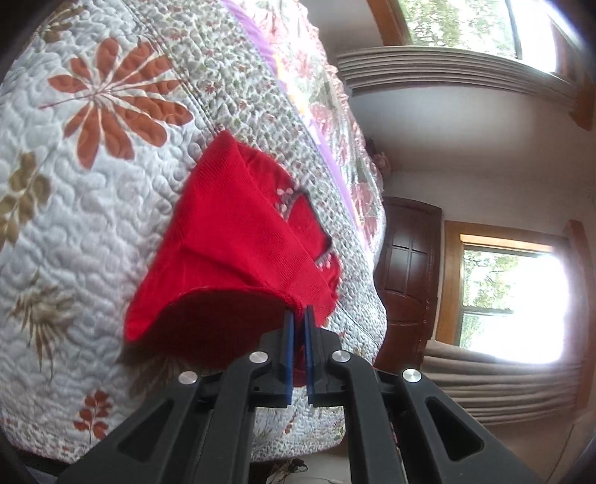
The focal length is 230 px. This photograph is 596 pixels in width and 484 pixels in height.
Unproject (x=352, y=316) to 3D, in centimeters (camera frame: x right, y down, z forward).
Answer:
(18.3, 21.2, 73.0)

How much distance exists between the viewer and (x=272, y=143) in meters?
0.330

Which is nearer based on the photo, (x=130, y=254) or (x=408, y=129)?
(x=130, y=254)

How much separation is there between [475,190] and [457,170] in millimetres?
261

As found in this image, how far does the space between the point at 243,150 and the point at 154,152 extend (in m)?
0.132

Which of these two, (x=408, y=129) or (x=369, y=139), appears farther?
(x=369, y=139)

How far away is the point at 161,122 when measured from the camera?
18.7 centimetres

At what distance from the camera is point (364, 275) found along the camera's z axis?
2.221 feet

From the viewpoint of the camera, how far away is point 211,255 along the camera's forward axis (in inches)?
11.00

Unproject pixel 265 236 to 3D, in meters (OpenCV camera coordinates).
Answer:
(-0.051, -0.025, 0.351)

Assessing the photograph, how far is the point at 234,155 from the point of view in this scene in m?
0.280

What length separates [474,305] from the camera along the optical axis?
1.286 metres

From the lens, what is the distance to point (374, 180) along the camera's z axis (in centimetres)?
136.1

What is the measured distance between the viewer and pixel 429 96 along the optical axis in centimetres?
117.2

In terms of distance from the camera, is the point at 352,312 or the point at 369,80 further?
the point at 369,80

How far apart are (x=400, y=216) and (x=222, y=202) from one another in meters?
1.634

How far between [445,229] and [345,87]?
134.4 centimetres

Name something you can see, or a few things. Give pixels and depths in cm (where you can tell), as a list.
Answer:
- quilted bedspread [93,223]
- red garment [231,238]: 30.4 cm
